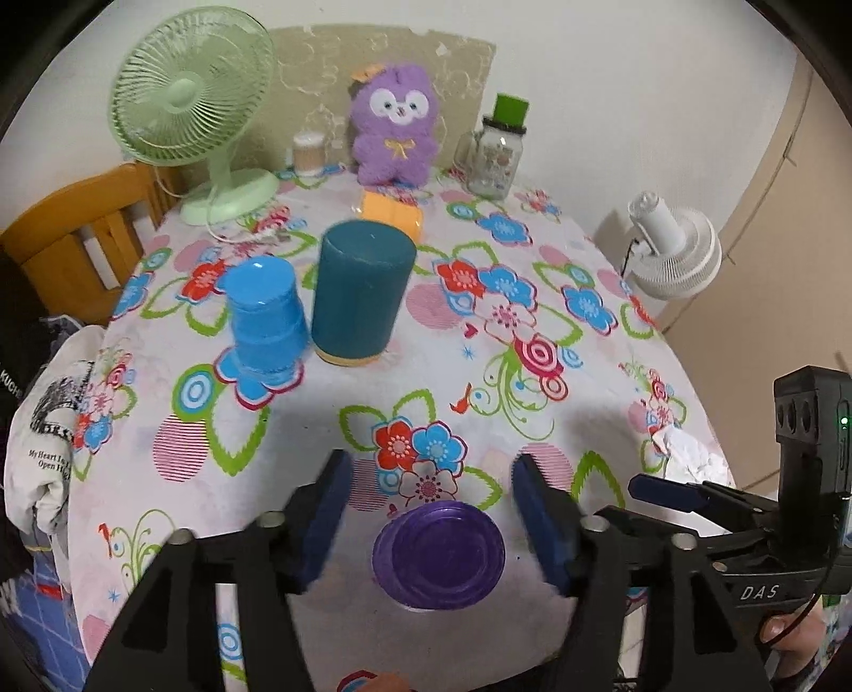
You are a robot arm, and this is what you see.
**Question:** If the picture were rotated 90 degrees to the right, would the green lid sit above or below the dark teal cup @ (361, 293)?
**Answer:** below

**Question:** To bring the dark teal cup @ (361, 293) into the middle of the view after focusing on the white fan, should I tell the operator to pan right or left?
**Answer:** left

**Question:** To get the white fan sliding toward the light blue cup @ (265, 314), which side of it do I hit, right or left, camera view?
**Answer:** right

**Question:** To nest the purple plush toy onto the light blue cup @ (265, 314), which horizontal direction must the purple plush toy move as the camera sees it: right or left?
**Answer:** left

